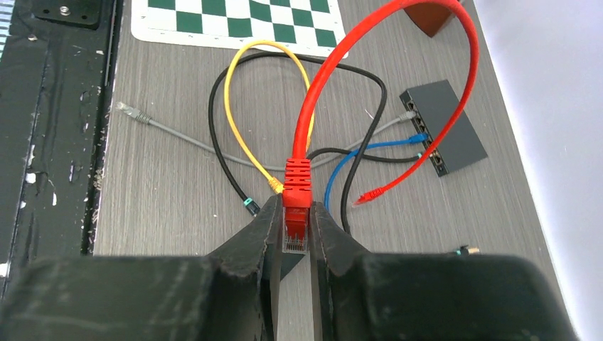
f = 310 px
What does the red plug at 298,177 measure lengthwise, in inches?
1.7 in
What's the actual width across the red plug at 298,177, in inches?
0.4 in
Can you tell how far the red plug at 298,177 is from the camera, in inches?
5.4 in
